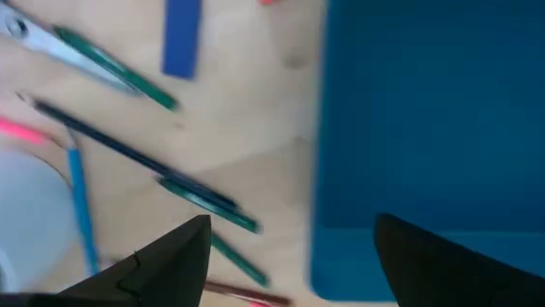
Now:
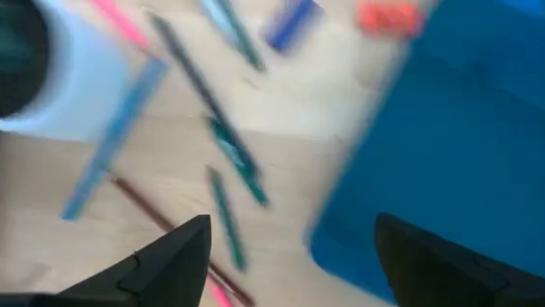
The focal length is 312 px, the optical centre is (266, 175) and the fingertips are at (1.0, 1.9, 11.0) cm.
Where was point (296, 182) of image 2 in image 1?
[276, 196]
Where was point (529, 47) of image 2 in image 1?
out of view
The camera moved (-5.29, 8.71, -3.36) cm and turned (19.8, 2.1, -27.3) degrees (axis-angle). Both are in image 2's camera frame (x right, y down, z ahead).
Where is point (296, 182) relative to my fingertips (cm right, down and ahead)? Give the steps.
In image 1: (276, 196)
Lens distortion: small
Corrected for the turn = (276, 196) rotated by (-19.8, -2.1, 27.3) degrees = (227, 307)
Parallax in y = 307 - 182 = 125 px
Pixels from centre = 307 - 175 = 132 px
Depth = (focal length × move down - pixels from centre × move ahead) / parallax = (312 × 8.71 - 132 × (-3.36)) / 125 = (2717.52 - (-443.52)) / 125 = 3161.04 / 125 = 25.3 cm
Right of the camera = (x - centre x) × depth / focal length = (296 - 266) × 25.3 / 312 = 2.4 cm
Down from the camera = (y - centre y) × depth / focal length = (182 - 175) × 25.3 / 312 = 0.6 cm
Offset = (right, down, depth) - fingertips = (2.4, 0.6, 25.3) - (1.0, 1.9, 11.0) = (1.4, -1.3, 14.3) cm
Would the fingertips close on that exact spot? no
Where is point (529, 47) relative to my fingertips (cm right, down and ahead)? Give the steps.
In image 1: out of view, so can't triangulate
Estimated depth ≈ 23.0 cm
Right of the camera ≈ 19.6 cm
Down from the camera ≈ -9.6 cm
Offset = (right, down, depth) - fingertips = (19.6, -9.6, 23.0) - (1.0, 1.9, 11.0) = (18.6, -11.5, 12.0) cm
Would the fingertips close on that exact spot? no
